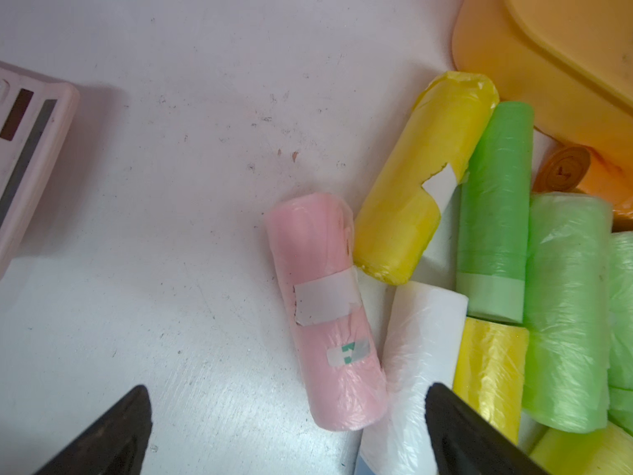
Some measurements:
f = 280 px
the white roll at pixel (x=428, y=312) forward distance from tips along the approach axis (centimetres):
8.0
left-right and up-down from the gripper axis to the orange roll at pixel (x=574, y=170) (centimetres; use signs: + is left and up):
-21.9, 4.0
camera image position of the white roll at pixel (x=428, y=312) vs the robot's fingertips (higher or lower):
higher
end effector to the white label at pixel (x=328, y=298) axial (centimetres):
7.1
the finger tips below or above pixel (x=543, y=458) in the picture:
above
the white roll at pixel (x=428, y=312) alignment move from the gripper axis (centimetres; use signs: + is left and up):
-9.3, -3.0
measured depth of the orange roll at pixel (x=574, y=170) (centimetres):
21.0
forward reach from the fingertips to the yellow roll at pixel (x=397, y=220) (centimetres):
10.2
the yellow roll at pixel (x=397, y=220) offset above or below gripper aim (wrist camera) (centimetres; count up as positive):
2.1
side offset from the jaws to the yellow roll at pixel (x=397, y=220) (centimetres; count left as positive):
-7.2
